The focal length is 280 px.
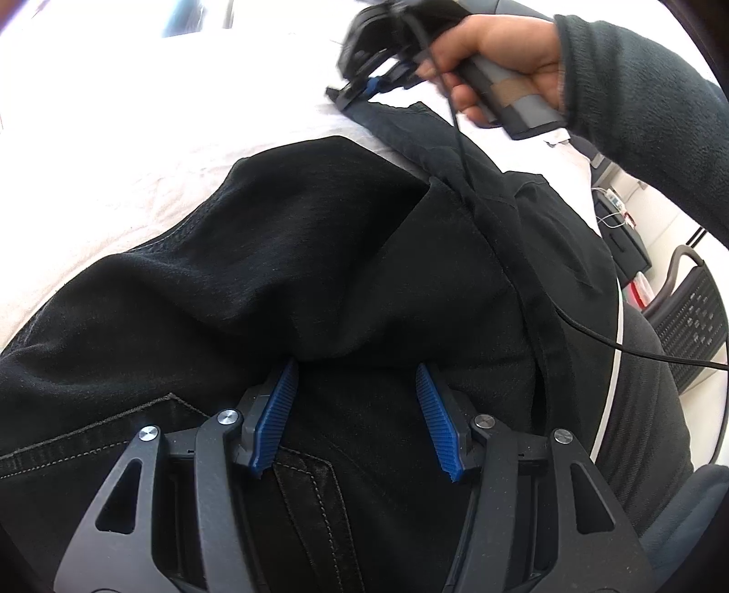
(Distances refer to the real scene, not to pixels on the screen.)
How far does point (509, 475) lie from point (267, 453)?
0.070m

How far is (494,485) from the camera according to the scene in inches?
1.98

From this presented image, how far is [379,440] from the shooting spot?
0.119m

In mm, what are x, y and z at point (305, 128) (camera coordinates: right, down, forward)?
(-53, -165, 234)

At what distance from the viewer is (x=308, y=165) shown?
5.14 inches

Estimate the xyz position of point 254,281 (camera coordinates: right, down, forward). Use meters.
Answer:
(-0.042, -0.007, 0.107)

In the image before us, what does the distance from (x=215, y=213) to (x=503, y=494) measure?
0.156 metres

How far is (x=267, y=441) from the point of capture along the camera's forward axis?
3.04 inches

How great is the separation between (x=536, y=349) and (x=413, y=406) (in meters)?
0.077

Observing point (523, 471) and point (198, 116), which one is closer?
point (523, 471)

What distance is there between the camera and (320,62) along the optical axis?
0.454 meters

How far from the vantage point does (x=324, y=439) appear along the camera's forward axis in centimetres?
11.7

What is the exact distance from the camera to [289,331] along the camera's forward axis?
11.4cm

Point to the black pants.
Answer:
(318, 255)

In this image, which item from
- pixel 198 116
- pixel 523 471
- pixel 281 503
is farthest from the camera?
pixel 198 116

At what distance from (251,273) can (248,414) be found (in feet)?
0.185

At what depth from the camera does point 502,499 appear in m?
0.045

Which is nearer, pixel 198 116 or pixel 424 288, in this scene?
pixel 424 288
